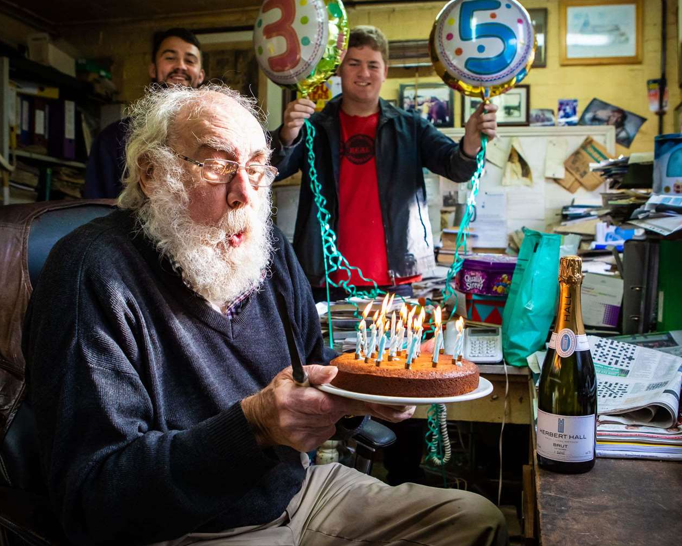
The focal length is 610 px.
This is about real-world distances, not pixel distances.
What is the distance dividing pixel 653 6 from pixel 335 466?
4310 mm

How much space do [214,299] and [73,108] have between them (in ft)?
13.6

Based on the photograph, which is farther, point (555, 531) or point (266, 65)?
point (266, 65)

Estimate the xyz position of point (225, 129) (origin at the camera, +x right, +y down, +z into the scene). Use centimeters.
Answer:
(-25, -31, 133)

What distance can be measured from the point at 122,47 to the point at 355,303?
4197 mm

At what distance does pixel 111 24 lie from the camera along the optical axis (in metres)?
5.28

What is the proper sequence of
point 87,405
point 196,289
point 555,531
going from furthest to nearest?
point 196,289
point 87,405
point 555,531

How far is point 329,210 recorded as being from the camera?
2691mm

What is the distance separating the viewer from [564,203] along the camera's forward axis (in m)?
4.29

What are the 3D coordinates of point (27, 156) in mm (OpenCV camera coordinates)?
(-2220, -827, 4323)

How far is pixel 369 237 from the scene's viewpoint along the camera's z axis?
2671 mm

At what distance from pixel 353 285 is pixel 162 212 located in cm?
141

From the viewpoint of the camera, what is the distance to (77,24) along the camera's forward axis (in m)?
5.34

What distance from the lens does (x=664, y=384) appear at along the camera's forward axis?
1.29 metres

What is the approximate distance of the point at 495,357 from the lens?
70.8 inches

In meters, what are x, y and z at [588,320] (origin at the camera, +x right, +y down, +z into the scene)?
(0.81, 0.15, 2.01)

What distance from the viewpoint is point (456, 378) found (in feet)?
3.03

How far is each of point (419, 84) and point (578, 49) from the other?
1.16m

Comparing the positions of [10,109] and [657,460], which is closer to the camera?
[657,460]

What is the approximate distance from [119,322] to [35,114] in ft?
13.2

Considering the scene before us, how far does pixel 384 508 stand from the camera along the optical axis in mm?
1316

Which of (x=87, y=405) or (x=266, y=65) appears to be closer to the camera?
(x=87, y=405)

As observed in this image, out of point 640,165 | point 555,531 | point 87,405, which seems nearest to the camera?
point 555,531
